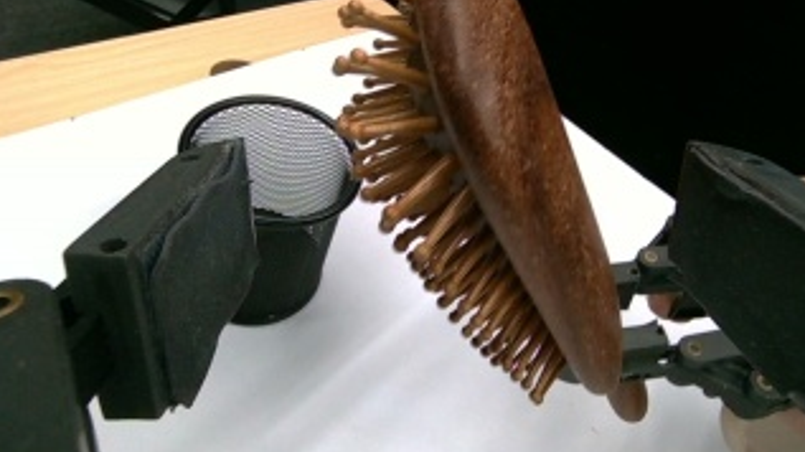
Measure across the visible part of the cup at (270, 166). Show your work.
Actual size ≈ 12.1 cm
Opposite edges: (249, 95), (311, 296)
Size in the image = √((311 - 249)² + (296 - 95)²) = 210 px
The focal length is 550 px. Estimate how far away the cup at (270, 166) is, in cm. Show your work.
Depth = focal length · actual size / size in the image = 550 · 12.1 / 210 = 31.7 cm
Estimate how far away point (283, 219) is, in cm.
24.7
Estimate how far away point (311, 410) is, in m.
0.29
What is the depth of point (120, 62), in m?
0.45
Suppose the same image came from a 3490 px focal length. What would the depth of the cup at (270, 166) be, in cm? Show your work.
Depth = focal length · actual size / size in the image = 3490 · 12.1 / 210 = 201.1 cm
